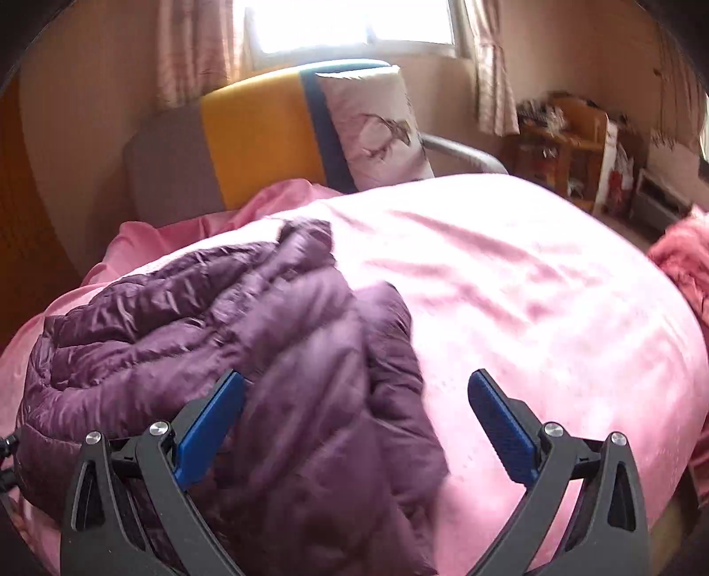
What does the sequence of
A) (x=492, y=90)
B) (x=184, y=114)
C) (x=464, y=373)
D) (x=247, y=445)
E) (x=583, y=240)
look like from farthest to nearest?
(x=492, y=90)
(x=184, y=114)
(x=583, y=240)
(x=464, y=373)
(x=247, y=445)

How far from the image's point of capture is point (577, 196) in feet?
3.942

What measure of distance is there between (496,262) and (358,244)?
6.20 inches

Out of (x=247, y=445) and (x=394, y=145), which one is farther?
(x=394, y=145)

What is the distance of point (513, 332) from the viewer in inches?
7.58

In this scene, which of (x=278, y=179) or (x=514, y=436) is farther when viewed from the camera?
(x=278, y=179)

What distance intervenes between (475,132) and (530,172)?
0.439 meters

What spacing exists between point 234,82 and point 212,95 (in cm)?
15.1

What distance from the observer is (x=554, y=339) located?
17.7cm

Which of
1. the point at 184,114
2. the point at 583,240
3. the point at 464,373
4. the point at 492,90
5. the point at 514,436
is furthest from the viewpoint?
the point at 492,90

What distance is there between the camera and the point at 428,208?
1.136 ft

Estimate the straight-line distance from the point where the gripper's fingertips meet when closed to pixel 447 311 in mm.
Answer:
123

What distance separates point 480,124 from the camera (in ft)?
3.722

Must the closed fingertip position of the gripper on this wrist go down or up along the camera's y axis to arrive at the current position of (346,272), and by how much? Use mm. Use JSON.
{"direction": "up", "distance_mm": 62}

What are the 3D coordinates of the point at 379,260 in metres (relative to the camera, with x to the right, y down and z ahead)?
(0.026, -0.039, 0.287)

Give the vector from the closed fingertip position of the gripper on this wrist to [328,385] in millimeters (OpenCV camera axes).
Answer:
(-15, 7, 1)

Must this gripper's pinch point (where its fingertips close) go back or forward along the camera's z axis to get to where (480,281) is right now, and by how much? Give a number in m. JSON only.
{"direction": "forward", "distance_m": 0.112}

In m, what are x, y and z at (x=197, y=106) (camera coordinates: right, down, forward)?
(-0.571, -0.694, 0.684)

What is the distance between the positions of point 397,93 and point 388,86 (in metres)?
0.041

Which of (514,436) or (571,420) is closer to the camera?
(514,436)

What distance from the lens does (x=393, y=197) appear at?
0.390 meters

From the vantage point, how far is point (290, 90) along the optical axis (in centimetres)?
74.7

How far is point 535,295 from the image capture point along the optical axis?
0.706 feet

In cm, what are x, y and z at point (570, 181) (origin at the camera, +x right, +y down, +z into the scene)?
(126.4, -68.2, 112.6)

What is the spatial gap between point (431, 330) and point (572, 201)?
1.691 metres

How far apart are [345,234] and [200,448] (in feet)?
0.978

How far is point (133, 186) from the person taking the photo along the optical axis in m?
0.725
